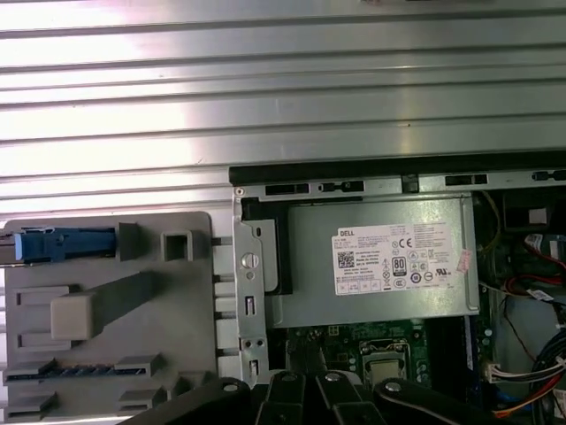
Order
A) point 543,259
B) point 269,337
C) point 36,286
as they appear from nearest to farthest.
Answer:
point 269,337 < point 543,259 < point 36,286

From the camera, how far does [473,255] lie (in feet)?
0.74

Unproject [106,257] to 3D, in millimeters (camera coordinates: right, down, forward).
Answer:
(-163, 37, 325)

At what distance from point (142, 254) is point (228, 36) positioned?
9.98 inches

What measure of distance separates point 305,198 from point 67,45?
34.7 cm

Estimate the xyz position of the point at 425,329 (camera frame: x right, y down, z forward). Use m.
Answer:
(0.150, 0.117, 0.364)

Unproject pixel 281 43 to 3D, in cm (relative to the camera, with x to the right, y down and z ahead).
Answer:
(0.0, -19.0, 38.3)

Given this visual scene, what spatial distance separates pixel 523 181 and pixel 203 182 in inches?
11.25

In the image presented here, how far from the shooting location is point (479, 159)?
0.21m

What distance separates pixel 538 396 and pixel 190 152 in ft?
1.35

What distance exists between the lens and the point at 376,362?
35.6cm

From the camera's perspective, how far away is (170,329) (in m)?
0.37

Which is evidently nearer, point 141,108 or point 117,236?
point 117,236

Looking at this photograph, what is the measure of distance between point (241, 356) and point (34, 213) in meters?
0.31

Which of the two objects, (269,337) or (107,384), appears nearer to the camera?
(269,337)

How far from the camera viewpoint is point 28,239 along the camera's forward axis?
0.707ft

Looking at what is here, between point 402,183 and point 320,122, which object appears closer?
point 402,183

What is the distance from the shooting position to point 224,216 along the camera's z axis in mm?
378

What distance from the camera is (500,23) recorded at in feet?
1.28

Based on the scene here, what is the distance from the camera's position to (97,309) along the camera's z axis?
239 millimetres

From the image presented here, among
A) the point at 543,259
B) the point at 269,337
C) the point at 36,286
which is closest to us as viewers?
the point at 269,337

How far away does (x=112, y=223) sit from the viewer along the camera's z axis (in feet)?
1.21

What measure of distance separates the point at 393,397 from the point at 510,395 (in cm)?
31.9
